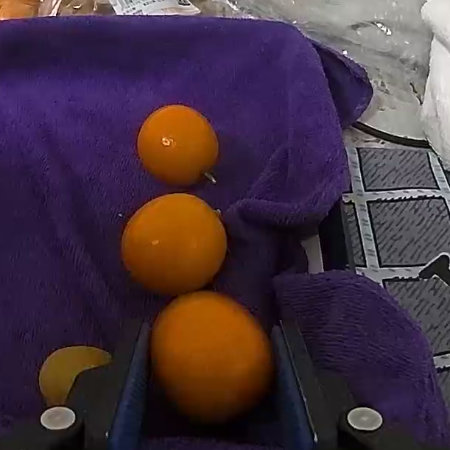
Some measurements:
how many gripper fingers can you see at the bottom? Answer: there are two gripper fingers.
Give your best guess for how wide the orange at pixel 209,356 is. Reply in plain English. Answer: About 3.1 centimeters across.
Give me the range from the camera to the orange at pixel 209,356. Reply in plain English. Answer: 10.9 centimeters.
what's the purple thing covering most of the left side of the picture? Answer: towel
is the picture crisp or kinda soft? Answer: a bit soft and grainy
